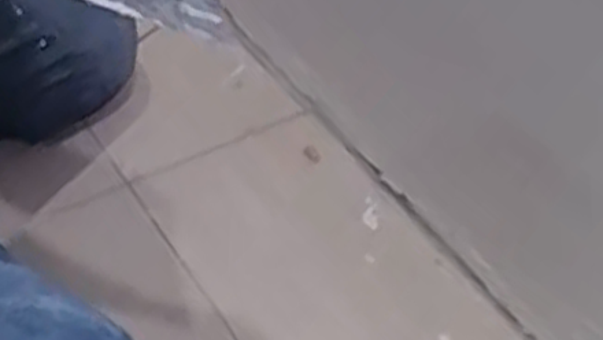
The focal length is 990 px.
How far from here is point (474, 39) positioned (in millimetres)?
679

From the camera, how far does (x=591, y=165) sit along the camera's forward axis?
2.079 ft

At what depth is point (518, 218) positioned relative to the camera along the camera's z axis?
732 millimetres

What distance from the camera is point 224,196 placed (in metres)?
0.878

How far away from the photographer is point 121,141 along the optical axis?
0.909 metres

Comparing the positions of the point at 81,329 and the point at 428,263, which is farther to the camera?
the point at 428,263

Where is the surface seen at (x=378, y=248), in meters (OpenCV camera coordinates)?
(0.063, 0.065, 0.828)

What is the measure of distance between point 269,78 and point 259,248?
0.661ft

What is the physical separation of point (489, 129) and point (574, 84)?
0.116 meters

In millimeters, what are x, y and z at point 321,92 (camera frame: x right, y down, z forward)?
(18, -71, 910)

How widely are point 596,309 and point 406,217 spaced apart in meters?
0.194

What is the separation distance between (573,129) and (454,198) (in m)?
0.174

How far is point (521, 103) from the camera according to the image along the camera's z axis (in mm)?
664

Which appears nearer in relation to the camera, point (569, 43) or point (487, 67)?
point (569, 43)

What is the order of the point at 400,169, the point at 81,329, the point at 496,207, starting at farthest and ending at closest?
1. the point at 400,169
2. the point at 496,207
3. the point at 81,329

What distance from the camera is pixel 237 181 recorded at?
0.890 meters

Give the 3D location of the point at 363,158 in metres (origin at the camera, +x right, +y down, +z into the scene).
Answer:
(0.055, -0.010, 0.891)

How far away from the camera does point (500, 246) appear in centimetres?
76.5

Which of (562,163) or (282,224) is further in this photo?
(282,224)

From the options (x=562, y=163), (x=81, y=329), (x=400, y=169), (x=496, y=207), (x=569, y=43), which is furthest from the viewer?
(x=400, y=169)

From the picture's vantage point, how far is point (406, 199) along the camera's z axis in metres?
0.851

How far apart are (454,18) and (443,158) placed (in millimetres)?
131

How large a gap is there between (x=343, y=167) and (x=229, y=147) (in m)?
0.106
